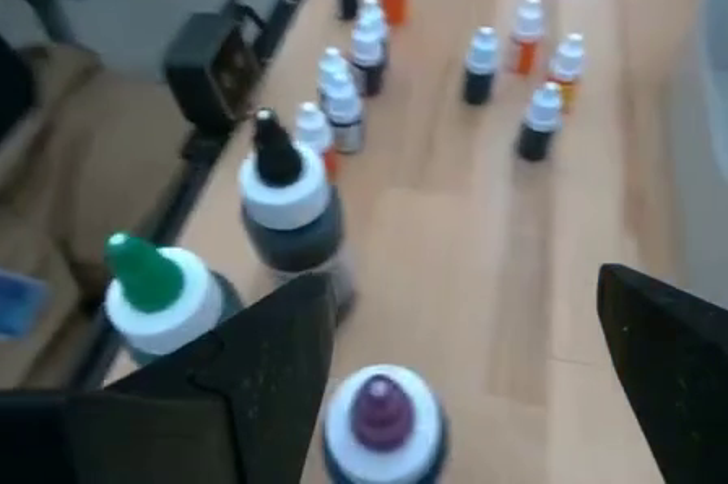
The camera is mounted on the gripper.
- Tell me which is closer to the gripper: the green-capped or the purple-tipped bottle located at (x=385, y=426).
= purple-tipped bottle
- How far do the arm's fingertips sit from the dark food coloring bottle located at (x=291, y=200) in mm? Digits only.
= 77
